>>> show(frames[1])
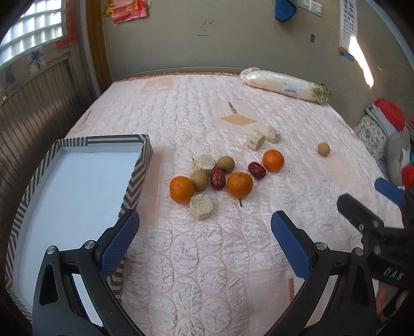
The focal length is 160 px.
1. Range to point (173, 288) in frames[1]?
4.9 in
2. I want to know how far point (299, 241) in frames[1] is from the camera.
2.6 in
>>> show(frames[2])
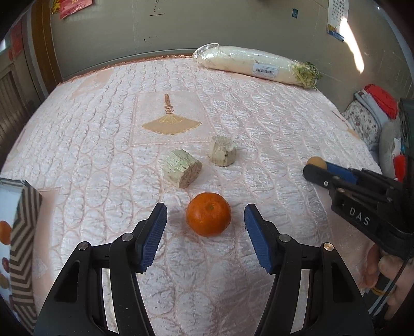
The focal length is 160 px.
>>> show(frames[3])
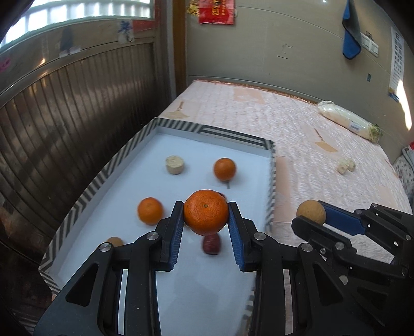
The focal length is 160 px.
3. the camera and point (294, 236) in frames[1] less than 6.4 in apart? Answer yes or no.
yes
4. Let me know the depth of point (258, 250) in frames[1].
6.0 in
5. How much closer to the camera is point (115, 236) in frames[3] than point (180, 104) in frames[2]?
2.6 in
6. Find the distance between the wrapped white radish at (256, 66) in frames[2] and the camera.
11.2 in
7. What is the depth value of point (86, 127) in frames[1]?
11.9 in
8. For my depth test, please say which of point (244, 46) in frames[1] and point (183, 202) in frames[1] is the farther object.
point (244, 46) in frames[1]
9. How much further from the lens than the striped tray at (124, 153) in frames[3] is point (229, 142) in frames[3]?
1.8 in
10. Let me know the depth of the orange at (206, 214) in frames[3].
4.0 in
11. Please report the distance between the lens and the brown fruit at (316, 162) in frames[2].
6.0 in
